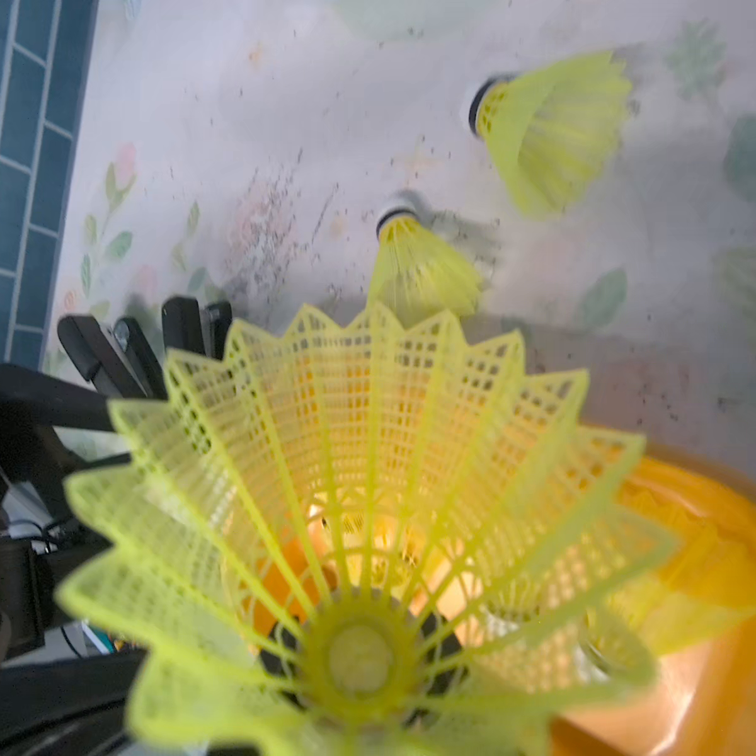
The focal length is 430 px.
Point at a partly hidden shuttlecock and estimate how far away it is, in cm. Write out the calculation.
Position in the image: (547, 116)
Edge pixels: (490, 154), (625, 118)
Span in pixels = sqrt((625 - 490)^2 + (154 - 118)^2) = 140 px
Actual span: about 7.0 cm
Distance from the camera = focal length * actual span / span in pixels = 430 * 7.0 / 140 = 21.5 cm
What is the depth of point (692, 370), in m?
0.193
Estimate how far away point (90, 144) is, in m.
0.490
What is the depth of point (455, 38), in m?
0.262
